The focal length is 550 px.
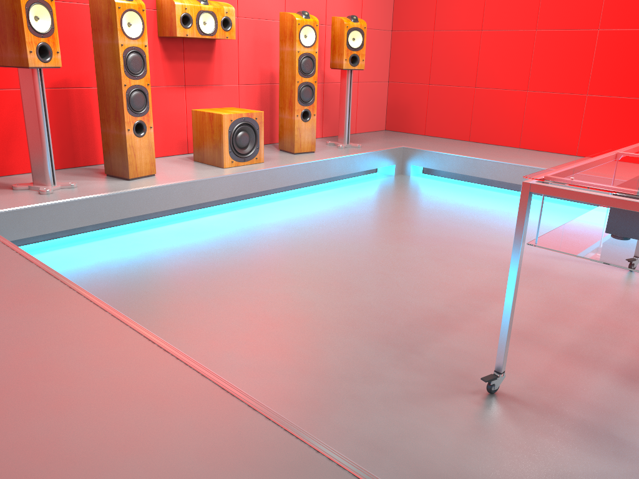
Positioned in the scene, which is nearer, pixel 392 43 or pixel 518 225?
pixel 518 225

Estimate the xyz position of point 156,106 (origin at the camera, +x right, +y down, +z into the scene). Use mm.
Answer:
(-1152, -944, 3922)

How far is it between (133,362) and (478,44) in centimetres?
463

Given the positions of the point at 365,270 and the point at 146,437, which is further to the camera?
the point at 365,270

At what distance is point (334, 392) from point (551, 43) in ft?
13.3

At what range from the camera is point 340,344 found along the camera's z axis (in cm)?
200

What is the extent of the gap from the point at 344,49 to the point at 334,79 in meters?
0.75

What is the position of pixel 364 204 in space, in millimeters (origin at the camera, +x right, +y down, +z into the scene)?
(321, -250, 3922)

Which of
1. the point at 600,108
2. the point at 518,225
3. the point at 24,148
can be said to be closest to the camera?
the point at 518,225

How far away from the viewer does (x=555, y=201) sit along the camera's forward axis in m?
4.18

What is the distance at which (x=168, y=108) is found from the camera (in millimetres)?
3989

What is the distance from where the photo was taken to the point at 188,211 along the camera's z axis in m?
3.60

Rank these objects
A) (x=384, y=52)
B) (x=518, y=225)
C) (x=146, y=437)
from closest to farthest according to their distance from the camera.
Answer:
(x=146, y=437)
(x=518, y=225)
(x=384, y=52)

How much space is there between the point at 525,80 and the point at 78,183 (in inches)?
147

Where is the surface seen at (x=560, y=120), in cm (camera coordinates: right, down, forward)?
(205, -101, 470)

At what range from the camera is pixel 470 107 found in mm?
5226

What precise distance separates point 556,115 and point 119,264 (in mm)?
3799

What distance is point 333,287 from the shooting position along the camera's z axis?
2498mm

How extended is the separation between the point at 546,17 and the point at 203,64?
2.85m

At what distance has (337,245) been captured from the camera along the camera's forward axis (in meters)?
3.05

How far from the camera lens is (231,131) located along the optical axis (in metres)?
3.69

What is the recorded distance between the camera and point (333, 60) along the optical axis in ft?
15.1
